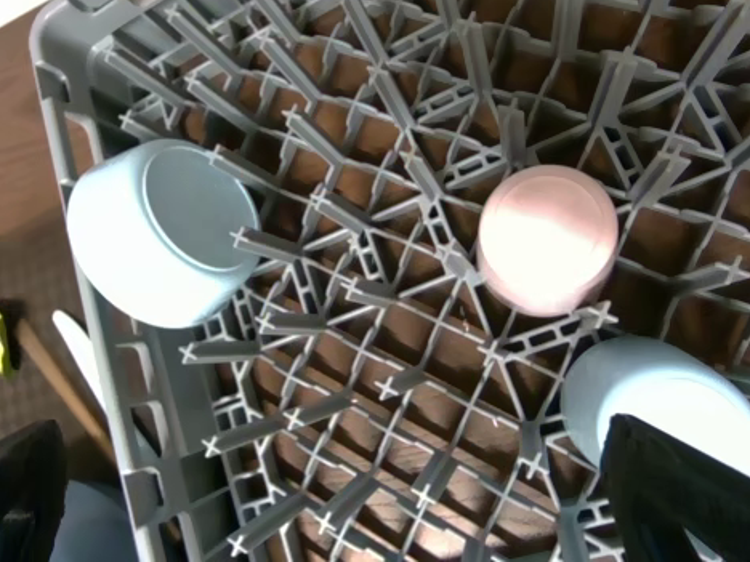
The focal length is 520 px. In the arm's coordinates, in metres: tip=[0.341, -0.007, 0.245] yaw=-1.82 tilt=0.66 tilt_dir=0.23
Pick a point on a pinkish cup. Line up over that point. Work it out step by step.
Pinkish cup: at (547, 226)
Where the gripper would land: (473, 383)
Offset right in the picture ≈ 0.042 m
Offset up in the picture ≈ 0.073 m
Picture right, in the arm's axes = (cos(yaw), sin(yaw)) = (cos(-1.82), sin(-1.82)) = (-0.247, -0.969)
Picture up, in the arm's axes = (-sin(yaw), cos(yaw)) = (0.969, -0.247)
Move = offset right × picture right + offset up × picture up = 0.042 × (-0.247, -0.969) + 0.073 × (0.969, -0.247) = (0.060, -0.059) m
Target = tip + move = (0.341, -0.007) + (0.060, -0.059) = (0.401, -0.066) m
Length of the move = √(0.060² + (-0.059)²) = 0.084 m
Lined up before moving (within 0.02 m)? 0.084 ≥ 0.02, so no
